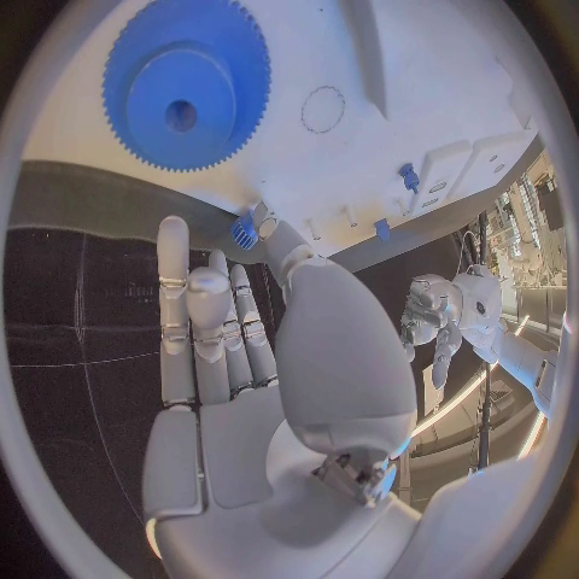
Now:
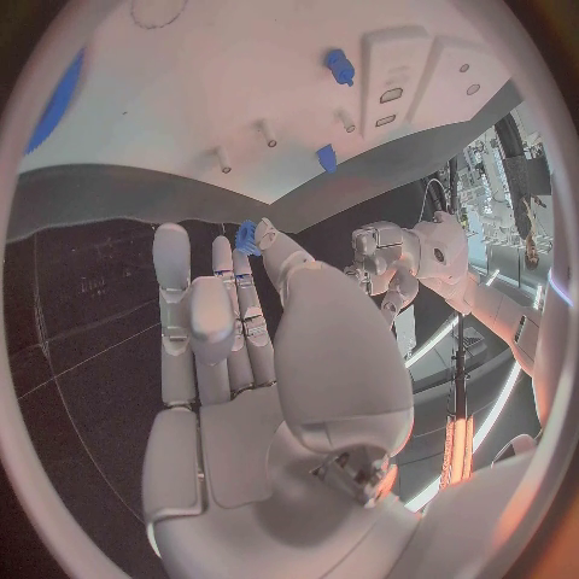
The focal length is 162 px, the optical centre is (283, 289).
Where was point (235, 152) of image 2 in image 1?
[320, 223]
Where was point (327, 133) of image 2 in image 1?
[385, 212]
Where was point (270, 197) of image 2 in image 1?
[330, 252]
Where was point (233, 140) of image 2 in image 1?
[323, 215]
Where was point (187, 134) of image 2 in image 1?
[296, 208]
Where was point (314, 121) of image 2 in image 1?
[379, 205]
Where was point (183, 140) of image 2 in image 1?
[291, 211]
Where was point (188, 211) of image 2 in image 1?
[266, 257]
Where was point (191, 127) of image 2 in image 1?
[301, 204]
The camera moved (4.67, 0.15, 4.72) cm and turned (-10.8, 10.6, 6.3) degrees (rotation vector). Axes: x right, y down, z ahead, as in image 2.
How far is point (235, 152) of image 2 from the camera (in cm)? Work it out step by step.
Match in image 1: (320, 223)
Lens distortion: too large to triangulate
Depth by eye ~ 12.7 cm
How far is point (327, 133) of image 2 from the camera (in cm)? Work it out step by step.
Match in image 1: (385, 212)
Lens distortion: too large to triangulate
Depth by eye ~ 14.2 cm
